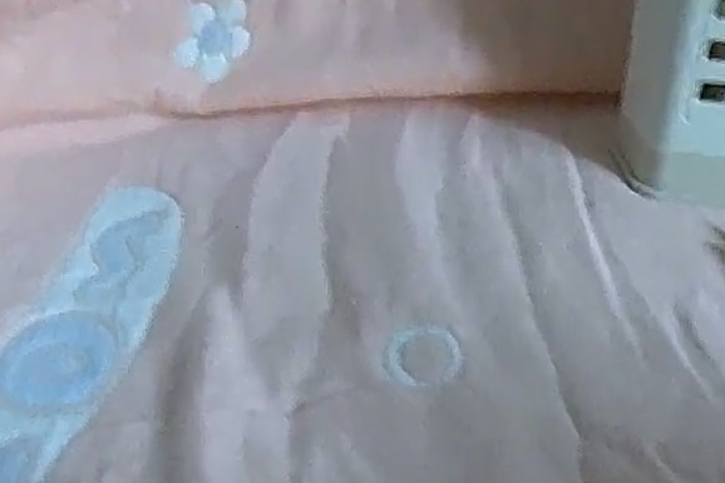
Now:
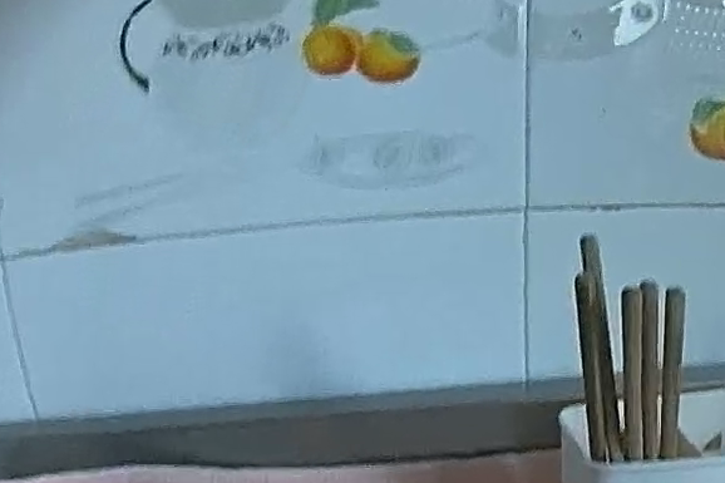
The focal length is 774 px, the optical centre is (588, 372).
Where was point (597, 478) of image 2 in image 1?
out of view
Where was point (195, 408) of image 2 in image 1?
out of view
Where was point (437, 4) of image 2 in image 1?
out of view
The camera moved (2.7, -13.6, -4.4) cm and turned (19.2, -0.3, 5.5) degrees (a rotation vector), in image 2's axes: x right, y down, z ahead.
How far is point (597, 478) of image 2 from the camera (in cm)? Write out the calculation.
In image 1: out of view, so can't triangulate
Estimated depth ≈ 34.1 cm
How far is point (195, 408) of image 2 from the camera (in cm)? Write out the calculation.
In image 1: out of view, so can't triangulate
Estimated depth ≈ 43.6 cm
